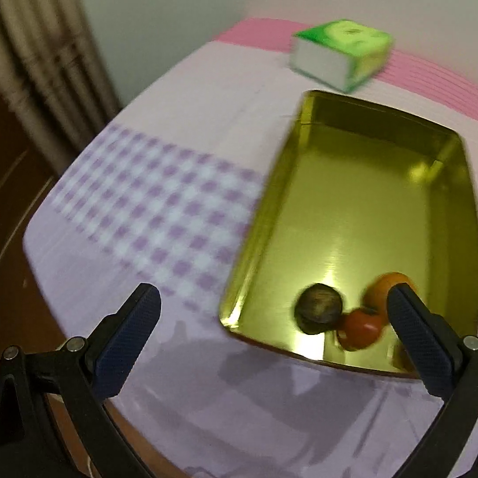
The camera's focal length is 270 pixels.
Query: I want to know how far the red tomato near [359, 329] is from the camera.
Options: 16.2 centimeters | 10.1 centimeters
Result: 16.2 centimeters
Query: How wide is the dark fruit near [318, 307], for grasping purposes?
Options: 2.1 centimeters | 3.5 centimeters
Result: 3.5 centimeters
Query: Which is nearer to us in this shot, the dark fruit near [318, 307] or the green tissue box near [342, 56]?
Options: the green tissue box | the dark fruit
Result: the dark fruit
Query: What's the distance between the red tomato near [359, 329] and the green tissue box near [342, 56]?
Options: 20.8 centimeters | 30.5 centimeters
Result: 30.5 centimeters
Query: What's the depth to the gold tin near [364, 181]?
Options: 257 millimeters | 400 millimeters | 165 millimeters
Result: 257 millimeters
